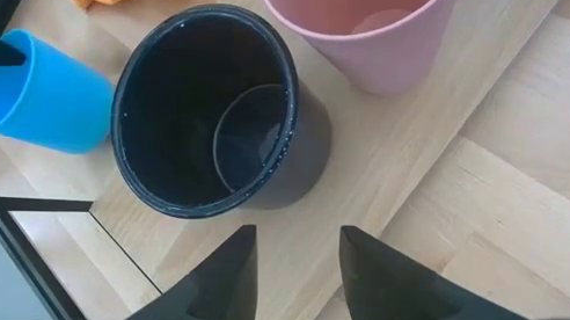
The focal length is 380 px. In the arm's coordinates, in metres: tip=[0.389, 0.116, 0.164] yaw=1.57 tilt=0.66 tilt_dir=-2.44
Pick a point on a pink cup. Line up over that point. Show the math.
Pink cup: pixel (365, 20)
Spot straight below the gripper: (396, 236)
Error right in the image ≈ -0.008 m
Error up in the image ≈ 0.139 m
Image right, in the arm's axes = (cos(yaw), sin(yaw)) = (cos(1.57), sin(1.57)) = (0.001, 1.000)
Image up, in the arm's axes = (-sin(yaw), cos(yaw)) = (-1.000, 0.001)
Move = error right * image right + error up * image up = -0.008 * (0.001, 1.000) + 0.139 * (-1.000, 0.001) = (-0.139, -0.008) m
Goal = tip + move = (0.389, 0.116) + (-0.139, -0.008) = (0.250, 0.108) m
Length of the move = sqrt((-0.139)^2 + (-0.008)^2) = 0.139 m
Lined up to begin with (within 0.02 m)? 0.139 >= 0.02, so no
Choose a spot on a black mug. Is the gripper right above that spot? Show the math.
Black mug: pixel (204, 110)
Spot straight below the gripper: (396, 236)
Error right in the image ≈ -0.112 m
Error up in the image ≈ 0.084 m
Image right, in the arm's axes = (cos(yaw), sin(yaw)) = (cos(1.57), sin(1.57)) = (0.001, 1.000)
Image up, in the arm's axes = (-sin(yaw), cos(yaw)) = (-1.000, 0.001)
Move = error right * image right + error up * image up = -0.112 * (0.001, 1.000) + 0.084 * (-1.000, 0.001) = (-0.084, -0.112) m
Goal = tip + move = (0.389, 0.116) + (-0.084, -0.112) = (0.305, 0.004) m
Length of the move = sqrt((-0.084)^2 + (-0.112)^2) = 0.140 m
Lined up (within 0.02 m)? 0.140 >= 0.02, so no
